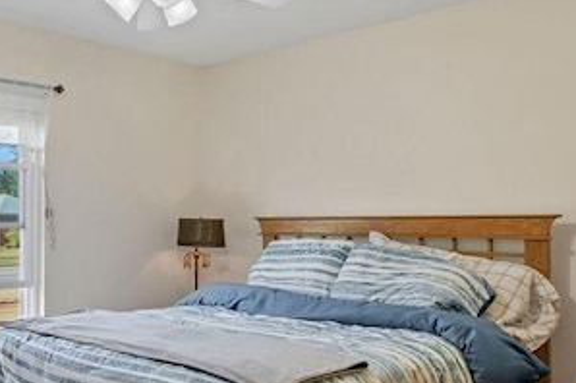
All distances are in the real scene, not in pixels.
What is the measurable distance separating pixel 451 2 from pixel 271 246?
1617 millimetres

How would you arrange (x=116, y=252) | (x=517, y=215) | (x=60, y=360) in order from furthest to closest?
(x=116, y=252) → (x=517, y=215) → (x=60, y=360)

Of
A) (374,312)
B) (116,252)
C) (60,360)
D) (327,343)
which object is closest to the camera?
(60,360)

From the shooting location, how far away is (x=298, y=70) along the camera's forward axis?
169 inches

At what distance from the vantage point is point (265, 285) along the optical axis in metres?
3.51

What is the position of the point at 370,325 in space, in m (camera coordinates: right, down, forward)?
(0.33, 0.56, 2.75)

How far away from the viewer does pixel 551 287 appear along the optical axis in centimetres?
316

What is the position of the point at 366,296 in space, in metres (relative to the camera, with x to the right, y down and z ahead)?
(0.35, 0.49, 3.08)

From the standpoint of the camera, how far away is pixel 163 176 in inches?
175

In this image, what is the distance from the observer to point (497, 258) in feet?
11.4

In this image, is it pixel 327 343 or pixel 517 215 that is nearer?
pixel 327 343

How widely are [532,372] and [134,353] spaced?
156 centimetres

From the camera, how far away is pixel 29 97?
140 inches

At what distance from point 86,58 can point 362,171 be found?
1.85 meters

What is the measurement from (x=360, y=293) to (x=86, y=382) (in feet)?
5.21

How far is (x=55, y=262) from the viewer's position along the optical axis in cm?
368

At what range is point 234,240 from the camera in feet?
14.8

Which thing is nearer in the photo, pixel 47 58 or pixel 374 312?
pixel 374 312

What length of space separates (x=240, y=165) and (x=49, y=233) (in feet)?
4.78

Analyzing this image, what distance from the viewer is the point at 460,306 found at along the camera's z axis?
289 centimetres

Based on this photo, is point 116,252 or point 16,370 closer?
point 16,370

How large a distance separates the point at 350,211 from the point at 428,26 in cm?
113

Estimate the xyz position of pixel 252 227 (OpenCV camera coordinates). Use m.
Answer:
(-0.26, 0.25, 4.46)
